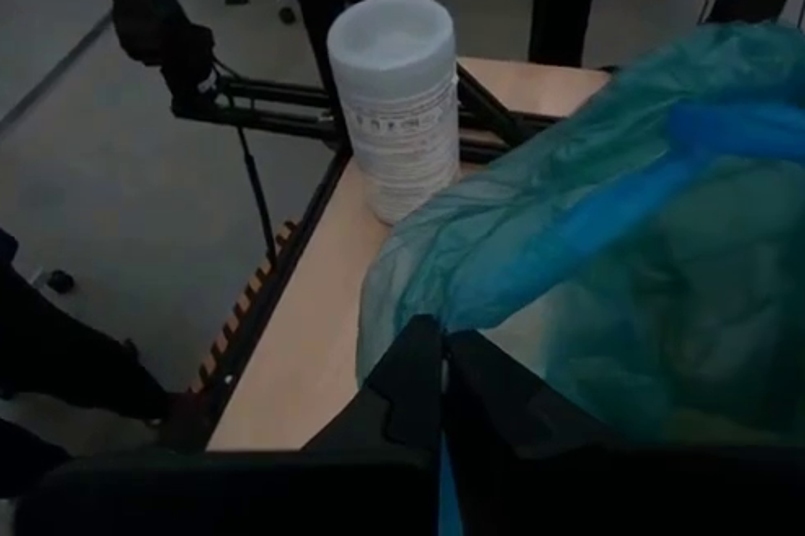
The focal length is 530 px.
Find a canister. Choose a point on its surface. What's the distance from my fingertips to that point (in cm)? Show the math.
Where the fingertips would meet: at (443, 333), depth ~ 10.9 cm
Canister: at (396, 98), depth ~ 44.3 cm
Ahead = object depth - fingertip depth = 44.3 - 10.9 = 33.4 cm
Right of the fingertips ~ -0.7 cm
Down from the fingertips ~ -14.2 cm
Distance = sqrt(ahead**2 + right**2 + down**2) = sqrt(33.4**2 + (-0.7)**2 + (-14.2)**2) = 36.3 cm
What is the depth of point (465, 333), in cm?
9.2
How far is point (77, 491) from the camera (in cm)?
3.5
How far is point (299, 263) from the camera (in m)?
0.60
